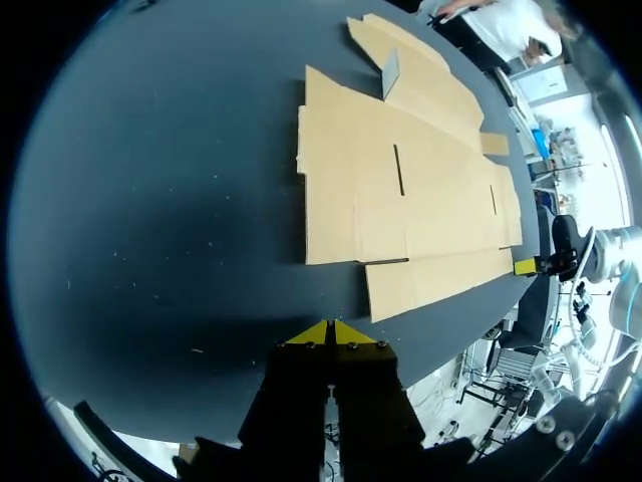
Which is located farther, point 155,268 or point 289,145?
point 289,145

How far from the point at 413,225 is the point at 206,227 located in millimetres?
143

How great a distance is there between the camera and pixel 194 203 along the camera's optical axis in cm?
9.4

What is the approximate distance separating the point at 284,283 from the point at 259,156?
0.075 m

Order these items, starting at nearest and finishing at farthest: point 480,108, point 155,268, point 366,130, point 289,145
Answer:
point 155,268, point 289,145, point 366,130, point 480,108

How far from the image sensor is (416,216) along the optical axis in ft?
0.514

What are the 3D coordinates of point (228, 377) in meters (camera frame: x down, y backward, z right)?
(0.075, -0.096, -0.059)

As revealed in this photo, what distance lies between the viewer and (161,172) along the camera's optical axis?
8.5 cm

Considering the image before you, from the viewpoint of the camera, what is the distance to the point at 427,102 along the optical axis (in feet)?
0.590

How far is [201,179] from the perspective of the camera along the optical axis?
0.314ft

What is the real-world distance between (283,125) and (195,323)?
12.9 centimetres

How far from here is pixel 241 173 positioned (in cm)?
10.5

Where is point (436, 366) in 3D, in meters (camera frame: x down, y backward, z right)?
(0.118, -0.168, 0.107)

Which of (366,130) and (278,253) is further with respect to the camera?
(366,130)

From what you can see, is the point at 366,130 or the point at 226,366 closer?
the point at 226,366

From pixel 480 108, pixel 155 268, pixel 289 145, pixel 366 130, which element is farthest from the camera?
pixel 480 108

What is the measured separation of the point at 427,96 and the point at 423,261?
19.4 centimetres

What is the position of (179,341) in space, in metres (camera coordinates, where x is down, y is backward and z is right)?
(0.052, -0.086, -0.084)

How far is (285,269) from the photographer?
11.4 centimetres

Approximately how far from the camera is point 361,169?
136mm

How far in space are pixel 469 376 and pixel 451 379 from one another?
177mm

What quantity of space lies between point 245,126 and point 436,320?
212 mm

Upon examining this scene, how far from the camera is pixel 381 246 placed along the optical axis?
14.0 centimetres
